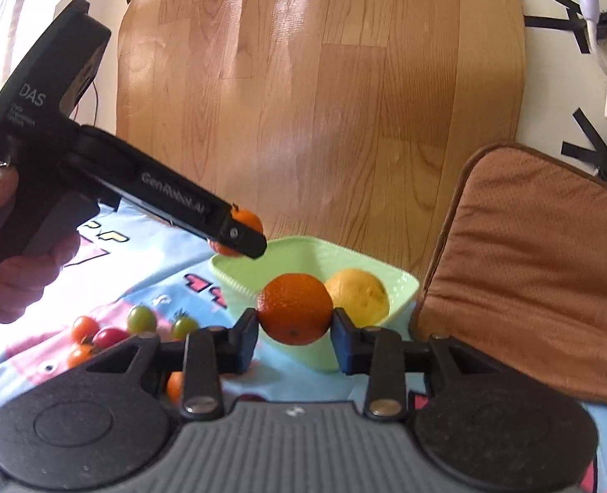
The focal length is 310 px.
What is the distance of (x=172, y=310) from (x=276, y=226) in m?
0.24

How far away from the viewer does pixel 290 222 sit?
483 mm

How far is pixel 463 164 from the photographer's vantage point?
0.35m

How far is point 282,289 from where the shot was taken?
132 mm

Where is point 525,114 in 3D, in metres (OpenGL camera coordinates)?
(0.279, 0.163, -0.290)

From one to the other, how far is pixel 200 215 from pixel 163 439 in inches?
4.29

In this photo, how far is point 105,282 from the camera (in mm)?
310

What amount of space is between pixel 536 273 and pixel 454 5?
0.36 metres

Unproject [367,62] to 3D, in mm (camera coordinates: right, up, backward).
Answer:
(82, 232, -340)

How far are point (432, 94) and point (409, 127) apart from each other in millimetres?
53

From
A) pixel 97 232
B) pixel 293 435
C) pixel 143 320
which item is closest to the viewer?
pixel 293 435

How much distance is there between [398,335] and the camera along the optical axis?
0.09 m

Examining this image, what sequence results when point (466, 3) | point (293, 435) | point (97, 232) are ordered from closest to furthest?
point (293, 435) < point (466, 3) < point (97, 232)

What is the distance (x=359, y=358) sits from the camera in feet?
0.31

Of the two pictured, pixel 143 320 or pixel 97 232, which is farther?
pixel 97 232

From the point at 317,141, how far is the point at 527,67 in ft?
1.02

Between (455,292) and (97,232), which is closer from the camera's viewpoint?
(455,292)

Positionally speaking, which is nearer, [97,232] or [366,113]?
[366,113]

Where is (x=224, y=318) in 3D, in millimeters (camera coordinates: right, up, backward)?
(-78, -71, -297)

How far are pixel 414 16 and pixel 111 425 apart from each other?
447 mm

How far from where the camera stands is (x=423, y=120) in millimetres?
344

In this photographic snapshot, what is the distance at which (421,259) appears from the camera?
416mm

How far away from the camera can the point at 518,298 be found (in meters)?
0.35
